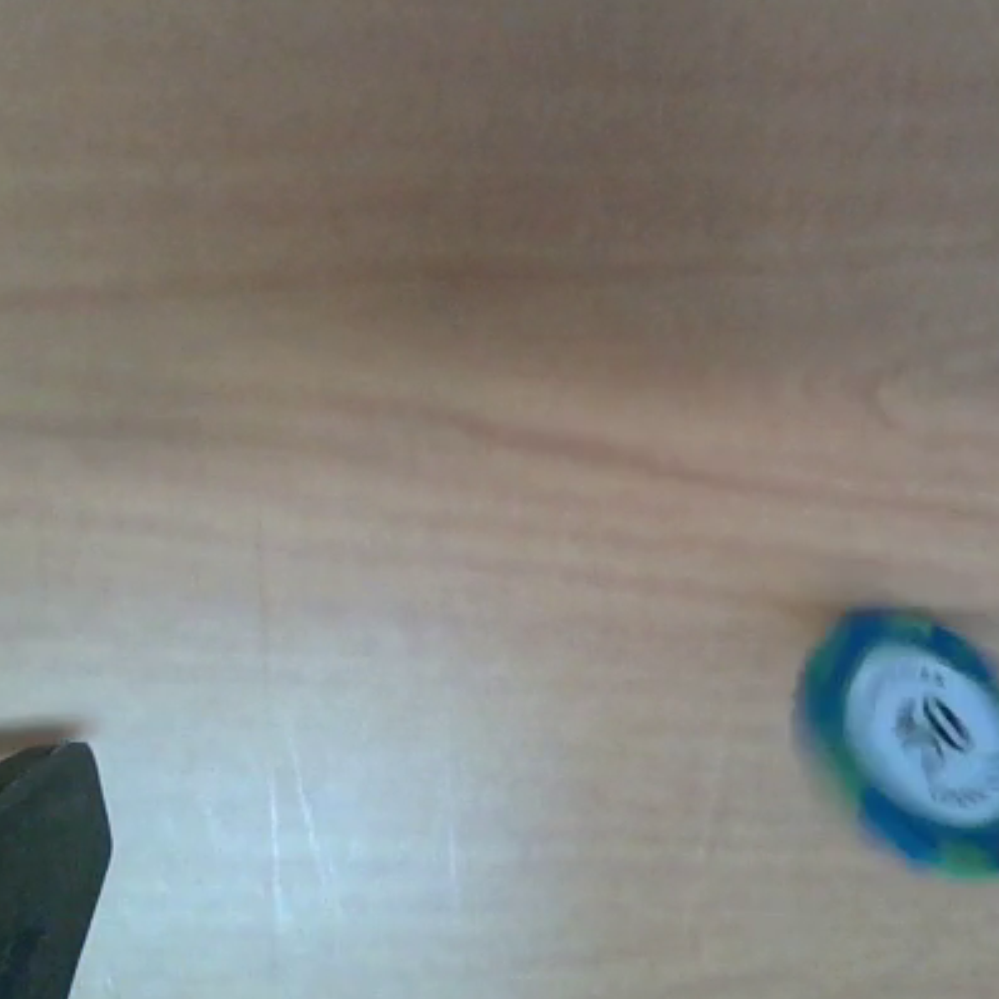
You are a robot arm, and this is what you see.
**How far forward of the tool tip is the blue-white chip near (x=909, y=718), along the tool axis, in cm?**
In the pointing direction, the distance still to close between the jaws and the blue-white chip near (x=909, y=718) is 5.2 centimeters.

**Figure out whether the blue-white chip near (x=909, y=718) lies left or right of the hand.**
Compared with the jaws, the blue-white chip near (x=909, y=718) is off to the right.

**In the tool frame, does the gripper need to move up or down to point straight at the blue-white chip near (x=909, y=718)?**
In gripper coordinates, the vertical direction toward the blue-white chip near (x=909, y=718) is down.

